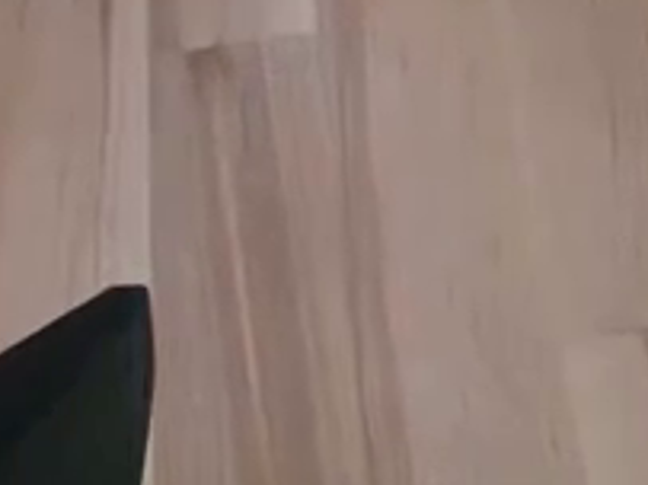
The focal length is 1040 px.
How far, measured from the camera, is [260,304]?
233mm

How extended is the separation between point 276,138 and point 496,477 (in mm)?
93

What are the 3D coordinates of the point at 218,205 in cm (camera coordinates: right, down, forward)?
(-2.5, -0.9, 24.4)

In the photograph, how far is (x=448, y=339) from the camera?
224mm

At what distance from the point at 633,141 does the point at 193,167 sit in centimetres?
10.3

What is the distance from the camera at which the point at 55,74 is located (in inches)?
10.39

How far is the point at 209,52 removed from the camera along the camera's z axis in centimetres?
26.1

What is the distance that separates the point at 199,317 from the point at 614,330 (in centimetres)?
9.0

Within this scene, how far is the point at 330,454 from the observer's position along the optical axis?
0.218 meters

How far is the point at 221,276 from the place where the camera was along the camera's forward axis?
237mm

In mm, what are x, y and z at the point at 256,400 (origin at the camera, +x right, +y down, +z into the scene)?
(-14, 33, 224)

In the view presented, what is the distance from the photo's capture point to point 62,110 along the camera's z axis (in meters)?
0.260

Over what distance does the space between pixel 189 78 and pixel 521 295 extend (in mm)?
98

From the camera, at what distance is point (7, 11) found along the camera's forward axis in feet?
0.899

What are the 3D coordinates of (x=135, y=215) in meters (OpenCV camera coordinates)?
(-0.044, -0.007, 0.245)

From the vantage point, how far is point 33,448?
7.6 centimetres

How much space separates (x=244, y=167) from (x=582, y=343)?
87 mm

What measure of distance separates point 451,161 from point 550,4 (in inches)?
1.97
